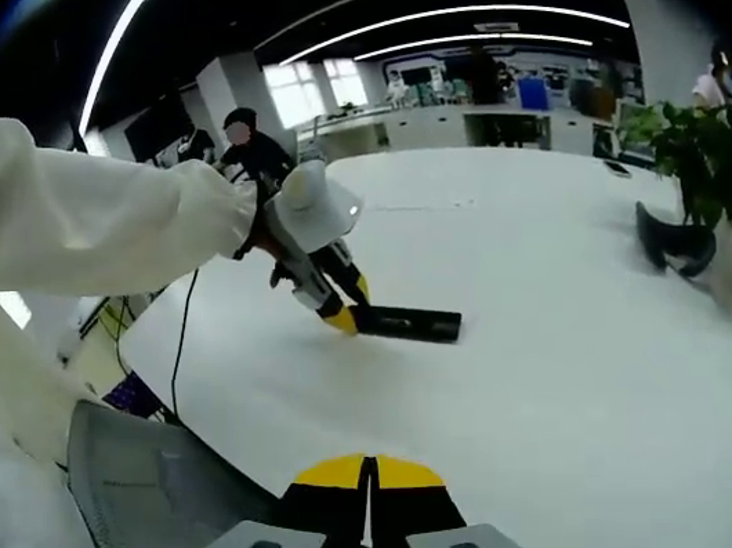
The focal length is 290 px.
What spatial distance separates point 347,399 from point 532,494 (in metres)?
0.206

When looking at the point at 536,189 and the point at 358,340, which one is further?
the point at 536,189

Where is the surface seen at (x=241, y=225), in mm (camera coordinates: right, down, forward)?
(-118, -49, 259)

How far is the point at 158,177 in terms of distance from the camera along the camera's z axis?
7.89 inches

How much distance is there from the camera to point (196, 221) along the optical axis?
22.7 cm

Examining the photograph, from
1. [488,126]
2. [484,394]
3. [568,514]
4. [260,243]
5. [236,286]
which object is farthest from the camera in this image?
[488,126]

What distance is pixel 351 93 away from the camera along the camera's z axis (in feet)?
15.232

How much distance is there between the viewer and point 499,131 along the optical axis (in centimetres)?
266.4

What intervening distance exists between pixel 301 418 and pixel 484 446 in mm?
186

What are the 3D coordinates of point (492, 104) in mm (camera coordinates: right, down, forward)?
(1297, -1836, 2486)

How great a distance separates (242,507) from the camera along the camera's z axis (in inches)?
8.07

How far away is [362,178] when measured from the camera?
90.3 cm

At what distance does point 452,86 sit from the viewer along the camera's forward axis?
3.892 meters

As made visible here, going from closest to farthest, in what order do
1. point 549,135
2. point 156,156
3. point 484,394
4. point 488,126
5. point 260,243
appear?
point 484,394 → point 260,243 → point 156,156 → point 549,135 → point 488,126

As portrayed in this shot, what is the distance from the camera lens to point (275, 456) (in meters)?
0.242

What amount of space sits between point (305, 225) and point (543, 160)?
845 mm

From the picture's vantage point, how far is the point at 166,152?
5.047 ft

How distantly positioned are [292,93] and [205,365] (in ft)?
15.239

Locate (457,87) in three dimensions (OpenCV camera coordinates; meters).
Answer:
(1.447, -3.076, 3.857)

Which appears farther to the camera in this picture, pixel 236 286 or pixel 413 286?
pixel 236 286

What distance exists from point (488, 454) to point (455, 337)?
0.137m

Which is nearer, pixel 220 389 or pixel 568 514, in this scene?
pixel 568 514

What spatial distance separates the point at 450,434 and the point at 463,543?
20.7 centimetres
